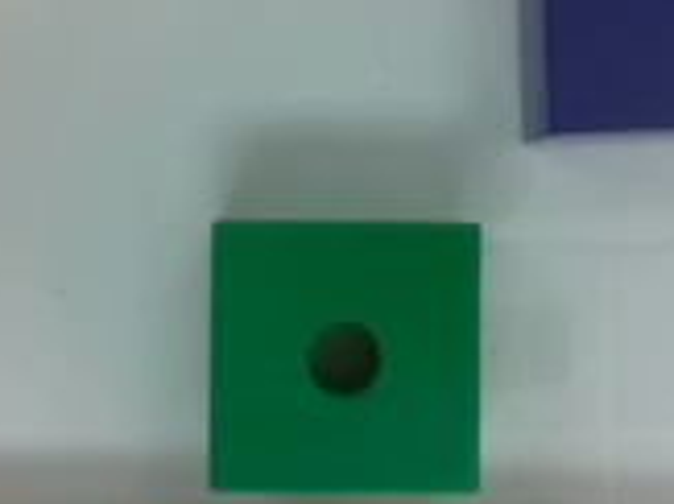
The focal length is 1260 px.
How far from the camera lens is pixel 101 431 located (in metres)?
0.296

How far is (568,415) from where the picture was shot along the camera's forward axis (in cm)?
30.0

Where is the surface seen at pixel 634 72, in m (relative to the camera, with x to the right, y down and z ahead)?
(0.063, -0.038, 0.272)

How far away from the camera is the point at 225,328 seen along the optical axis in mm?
268

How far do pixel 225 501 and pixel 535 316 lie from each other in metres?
0.085

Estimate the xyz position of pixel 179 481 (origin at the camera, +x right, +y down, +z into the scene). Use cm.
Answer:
(-3.7, 5.4, 29.6)

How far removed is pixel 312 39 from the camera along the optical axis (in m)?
0.297

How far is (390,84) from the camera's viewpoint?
298mm

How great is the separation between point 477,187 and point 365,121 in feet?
0.100

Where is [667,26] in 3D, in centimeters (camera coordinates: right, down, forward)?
(7.0, -4.8, 27.2)

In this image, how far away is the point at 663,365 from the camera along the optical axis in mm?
300

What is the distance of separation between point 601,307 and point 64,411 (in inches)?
5.05

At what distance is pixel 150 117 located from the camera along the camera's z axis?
29.6 centimetres

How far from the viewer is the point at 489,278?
0.981ft

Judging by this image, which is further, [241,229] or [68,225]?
[68,225]

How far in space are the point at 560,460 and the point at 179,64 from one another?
12.9 centimetres

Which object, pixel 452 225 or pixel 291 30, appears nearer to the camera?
pixel 452 225

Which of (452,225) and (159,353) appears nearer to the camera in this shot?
(452,225)

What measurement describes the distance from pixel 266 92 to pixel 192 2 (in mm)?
27

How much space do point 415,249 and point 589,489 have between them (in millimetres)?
77

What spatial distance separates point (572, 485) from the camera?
30.0cm
